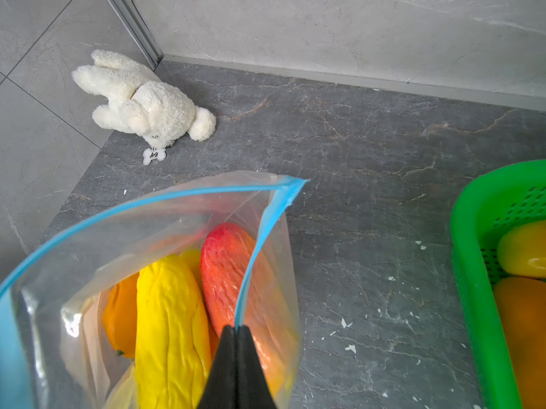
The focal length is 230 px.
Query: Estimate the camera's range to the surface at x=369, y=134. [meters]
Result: approx. 0.372 m
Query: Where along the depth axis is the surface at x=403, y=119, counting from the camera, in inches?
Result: approx. 14.7 in
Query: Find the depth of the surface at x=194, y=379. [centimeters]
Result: approx. 11.7 cm
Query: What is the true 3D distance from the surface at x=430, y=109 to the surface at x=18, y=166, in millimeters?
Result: approx. 764 mm
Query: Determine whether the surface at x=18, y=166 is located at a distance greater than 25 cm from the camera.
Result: yes
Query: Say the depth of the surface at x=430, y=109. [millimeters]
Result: approx. 370 mm
